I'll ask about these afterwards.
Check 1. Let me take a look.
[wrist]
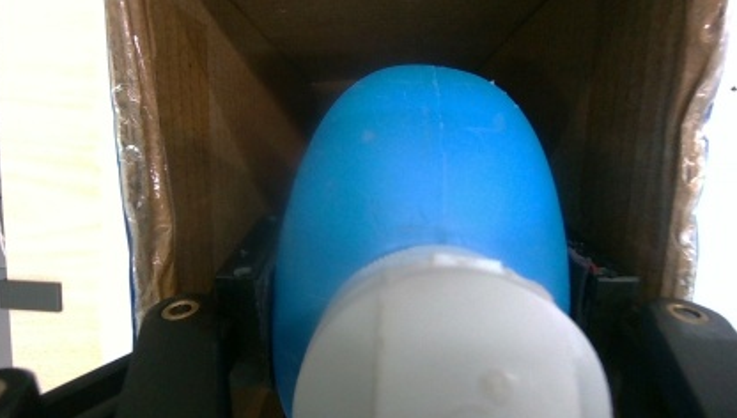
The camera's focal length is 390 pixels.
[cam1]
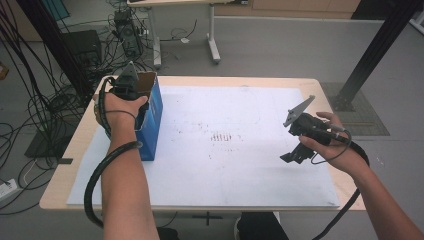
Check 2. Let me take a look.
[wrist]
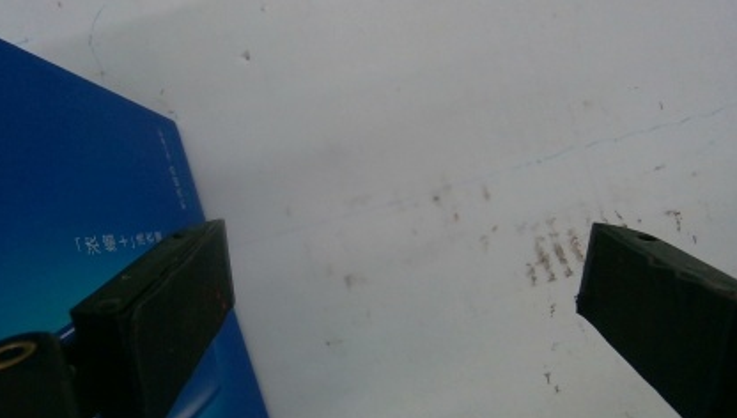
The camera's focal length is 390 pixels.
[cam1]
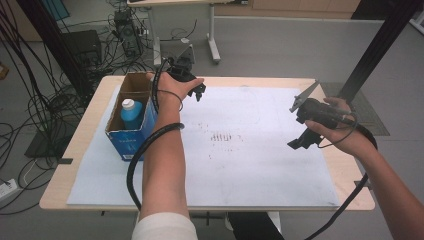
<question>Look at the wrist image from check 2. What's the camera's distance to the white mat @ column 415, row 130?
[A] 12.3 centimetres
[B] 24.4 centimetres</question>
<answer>B</answer>
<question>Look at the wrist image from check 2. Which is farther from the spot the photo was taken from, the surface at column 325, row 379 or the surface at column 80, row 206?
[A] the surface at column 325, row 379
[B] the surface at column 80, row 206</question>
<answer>A</answer>
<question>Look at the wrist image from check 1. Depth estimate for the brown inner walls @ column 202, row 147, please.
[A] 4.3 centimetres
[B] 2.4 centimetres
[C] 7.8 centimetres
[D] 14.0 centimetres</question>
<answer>C</answer>
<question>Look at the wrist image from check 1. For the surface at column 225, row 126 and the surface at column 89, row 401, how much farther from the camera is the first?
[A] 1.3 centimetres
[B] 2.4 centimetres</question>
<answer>B</answer>
